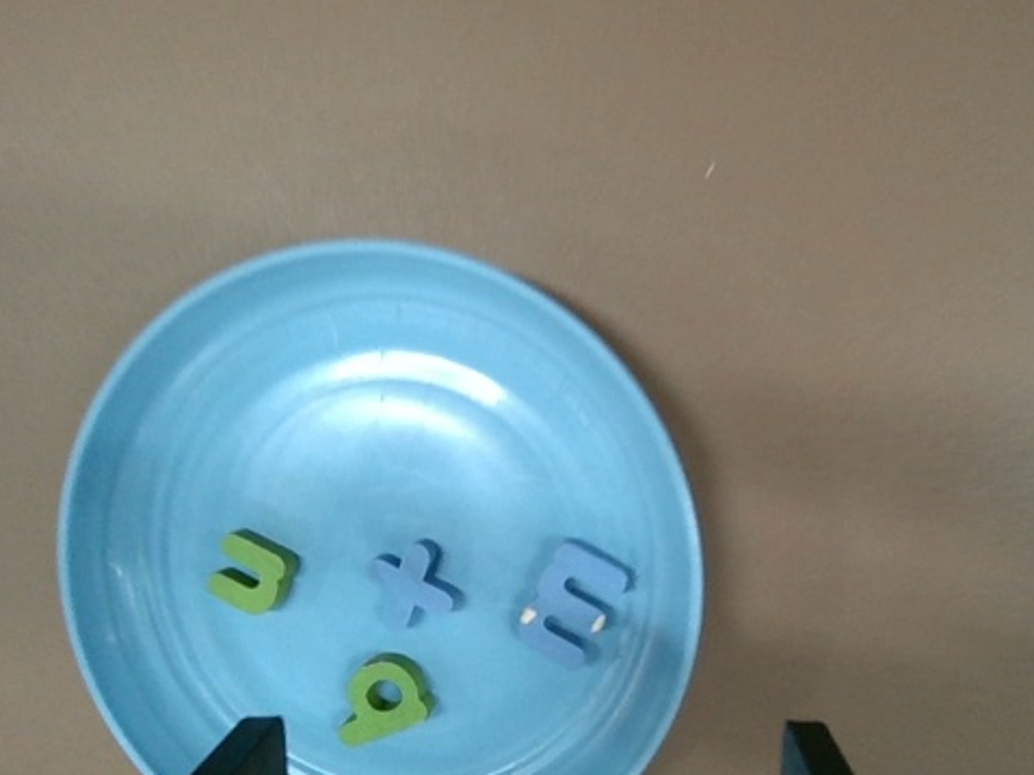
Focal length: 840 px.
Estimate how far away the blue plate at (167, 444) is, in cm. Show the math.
True span ≈ 19.8 cm
Opposite edges: (59, 567), (701, 567)
Span in the image = 701 − 59 = 642 px
Depth = focal length × true span ÷ span in the image = 840 × 19.8 ÷ 642 = 25.9 cm
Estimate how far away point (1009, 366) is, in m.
0.251
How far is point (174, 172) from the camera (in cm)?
27.2
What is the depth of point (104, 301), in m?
0.279
